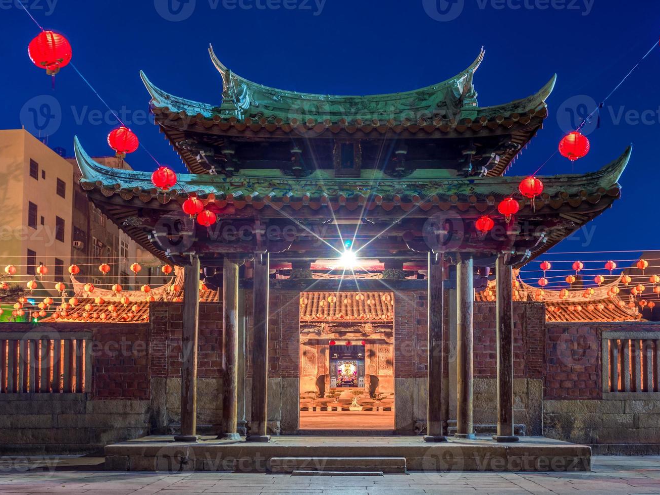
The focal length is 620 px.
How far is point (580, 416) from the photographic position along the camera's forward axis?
42.7ft

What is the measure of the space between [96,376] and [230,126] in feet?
20.5

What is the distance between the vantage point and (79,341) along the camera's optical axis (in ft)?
44.1

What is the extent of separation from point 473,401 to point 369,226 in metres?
4.62

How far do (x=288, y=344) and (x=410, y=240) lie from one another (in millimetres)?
4203

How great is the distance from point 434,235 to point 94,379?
25.5 feet

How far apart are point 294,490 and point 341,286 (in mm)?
5903

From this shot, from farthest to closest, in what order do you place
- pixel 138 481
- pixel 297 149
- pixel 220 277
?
pixel 220 277 > pixel 297 149 > pixel 138 481

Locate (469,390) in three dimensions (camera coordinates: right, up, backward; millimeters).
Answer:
(2646, -2698, -11733)

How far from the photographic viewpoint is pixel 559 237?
12.6m

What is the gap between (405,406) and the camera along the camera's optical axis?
13.9 metres

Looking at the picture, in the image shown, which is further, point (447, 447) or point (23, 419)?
point (23, 419)

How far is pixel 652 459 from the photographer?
12.2 m

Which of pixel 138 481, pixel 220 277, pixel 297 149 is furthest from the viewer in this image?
pixel 220 277

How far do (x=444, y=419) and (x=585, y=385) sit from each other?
10.9ft

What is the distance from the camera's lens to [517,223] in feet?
37.1

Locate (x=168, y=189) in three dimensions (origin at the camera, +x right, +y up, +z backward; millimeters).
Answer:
(-2793, 1009, -10846)

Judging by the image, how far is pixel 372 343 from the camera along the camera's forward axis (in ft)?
94.2

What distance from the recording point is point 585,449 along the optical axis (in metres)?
10.6

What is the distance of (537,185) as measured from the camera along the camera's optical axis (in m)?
10.7

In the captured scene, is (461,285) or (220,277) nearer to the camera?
(461,285)

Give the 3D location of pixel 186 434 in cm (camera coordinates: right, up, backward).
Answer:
(-259, -338, -1133)
